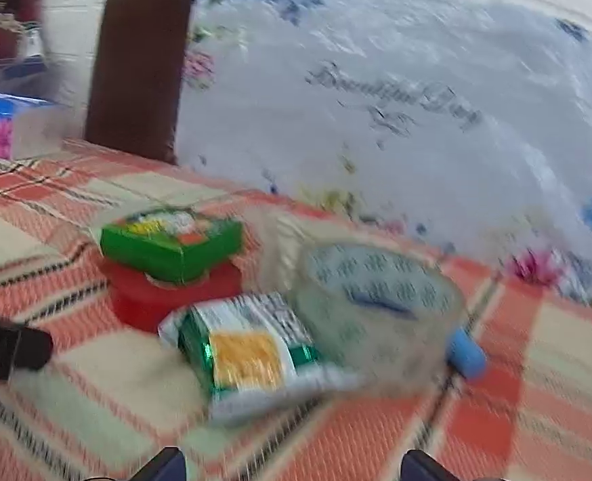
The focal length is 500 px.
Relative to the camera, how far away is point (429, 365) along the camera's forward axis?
0.22 meters

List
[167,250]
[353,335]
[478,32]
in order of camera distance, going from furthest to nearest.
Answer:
[478,32] > [167,250] > [353,335]

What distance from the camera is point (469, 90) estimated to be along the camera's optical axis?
0.42 meters

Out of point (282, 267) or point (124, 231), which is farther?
point (282, 267)

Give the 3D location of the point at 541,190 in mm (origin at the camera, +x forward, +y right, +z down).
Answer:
(409, 218, -52)

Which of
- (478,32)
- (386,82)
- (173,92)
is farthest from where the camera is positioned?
(173,92)

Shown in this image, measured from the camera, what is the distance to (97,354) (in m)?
0.21

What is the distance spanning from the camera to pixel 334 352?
21.4 cm

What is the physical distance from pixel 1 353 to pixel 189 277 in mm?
121

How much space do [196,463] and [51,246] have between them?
207 millimetres

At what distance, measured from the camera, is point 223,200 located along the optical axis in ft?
1.47

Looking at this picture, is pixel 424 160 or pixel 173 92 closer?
pixel 424 160

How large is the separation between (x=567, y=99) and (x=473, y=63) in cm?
9.0

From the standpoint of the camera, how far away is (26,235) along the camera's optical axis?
1.041 feet

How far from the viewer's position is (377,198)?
48.0 centimetres

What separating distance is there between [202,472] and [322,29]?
0.43 meters

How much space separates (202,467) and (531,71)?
1.341 feet

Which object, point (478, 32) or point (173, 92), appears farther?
point (173, 92)

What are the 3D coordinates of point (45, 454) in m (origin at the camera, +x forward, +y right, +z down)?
(0.152, -0.092, 0.073)

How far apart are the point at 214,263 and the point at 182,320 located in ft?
0.19

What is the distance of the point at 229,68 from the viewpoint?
0.52m

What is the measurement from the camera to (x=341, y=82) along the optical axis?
18.51 inches

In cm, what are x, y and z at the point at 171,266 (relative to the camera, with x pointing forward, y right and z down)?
(24.9, -6.4, 1.2)
